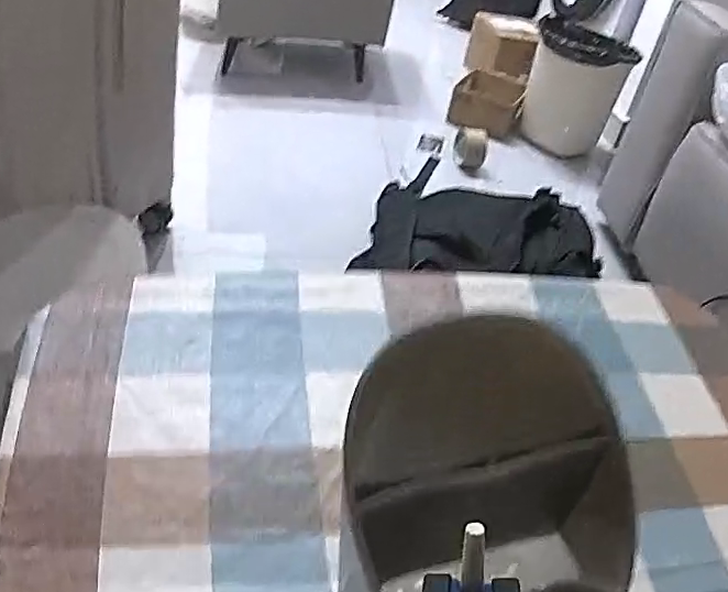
Distance from camera to the checked tablecloth at (160, 563): does it exceed 80 cm? (yes/no) no
Estimate depth: the white utensil holder at (484, 453). 23.5 cm
Which has the larger depth value, point (180, 447) or point (632, 136)? point (632, 136)
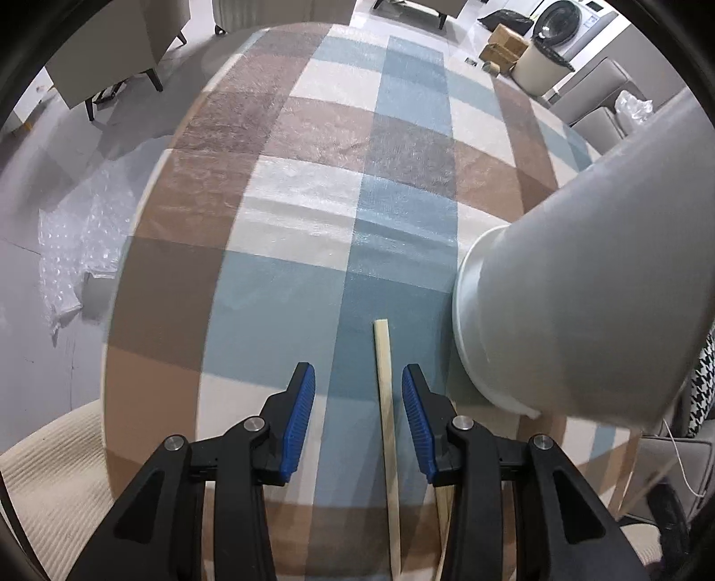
Distance from camera to point (178, 160): does it exceed 7.1 cm? (yes/no) yes
Estimate depth: point (352, 399). 13.0 cm
Which has the larger depth value, point (523, 455) or the pale wooden chopstick at (384, 410)? the pale wooden chopstick at (384, 410)
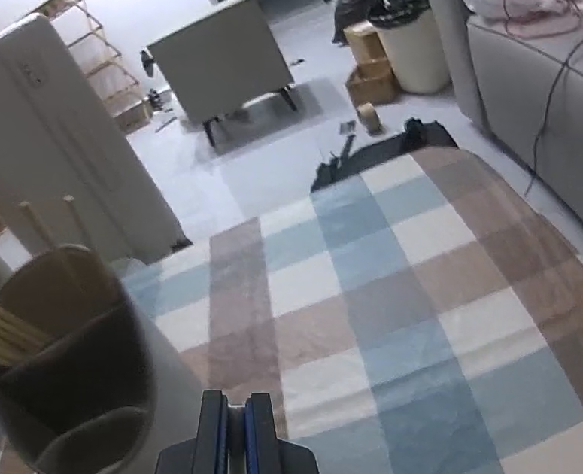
Distance from camera to the holder at (75, 357): does it exceed 10 cm? (yes/no) yes
Estimate depth: point (314, 53). 230.8 cm
Which has the larger depth value, point (323, 252) or point (299, 140)? point (299, 140)
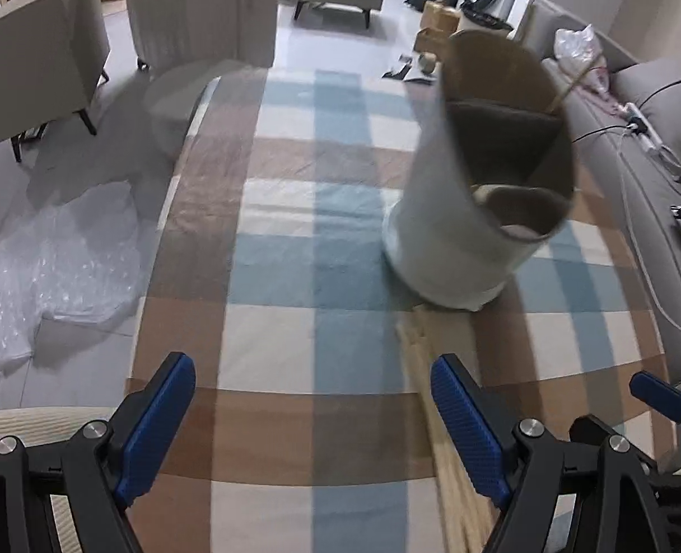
Distance from camera to the white round utensil holder at (458, 230): does it exceed 8 cm? (yes/no) yes
Estimate depth: point (541, 127). 18.8 cm
Which has the larger depth value, the checked tablecloth at (312, 235) or point (67, 264)? point (67, 264)
